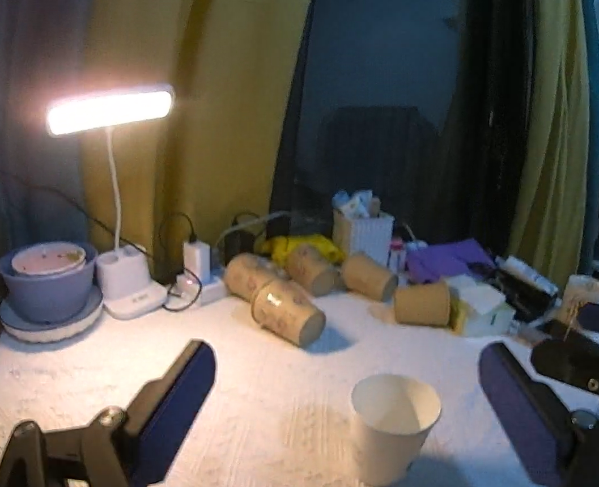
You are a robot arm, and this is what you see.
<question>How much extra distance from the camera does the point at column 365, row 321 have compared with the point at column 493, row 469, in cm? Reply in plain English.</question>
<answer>Just about 28.6 cm.</answer>
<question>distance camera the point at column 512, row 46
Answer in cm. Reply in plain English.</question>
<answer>I'd estimate 102.2 cm.</answer>
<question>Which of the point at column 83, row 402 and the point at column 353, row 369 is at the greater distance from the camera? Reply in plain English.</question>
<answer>The point at column 353, row 369 is the farther one.</answer>
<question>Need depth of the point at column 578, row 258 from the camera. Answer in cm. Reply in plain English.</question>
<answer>The camera is 97.9 cm from the point at column 578, row 258.</answer>
